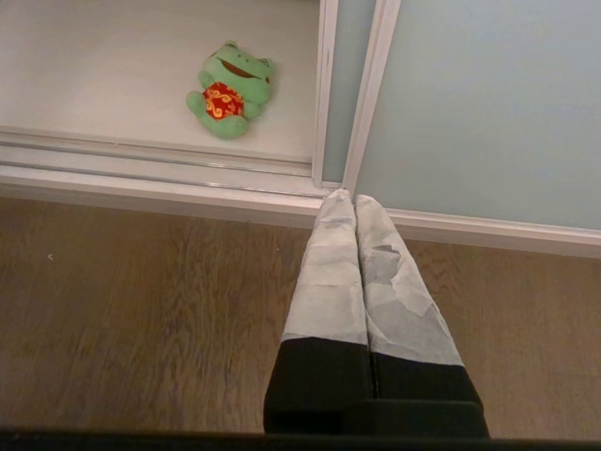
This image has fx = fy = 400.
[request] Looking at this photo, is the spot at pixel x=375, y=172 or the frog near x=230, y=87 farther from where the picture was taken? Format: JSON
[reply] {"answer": "frog near x=230, y=87"}
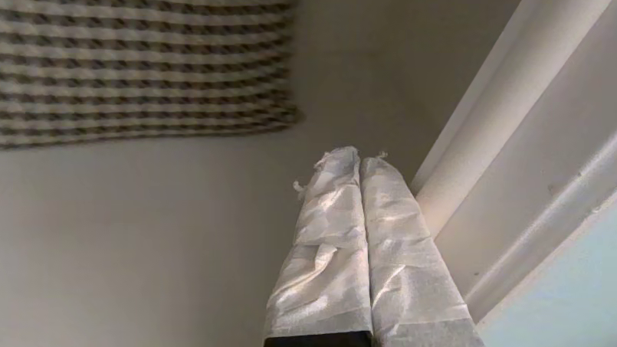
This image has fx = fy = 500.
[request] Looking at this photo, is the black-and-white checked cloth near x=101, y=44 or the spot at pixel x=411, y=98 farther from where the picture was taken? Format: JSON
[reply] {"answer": "spot at pixel x=411, y=98"}
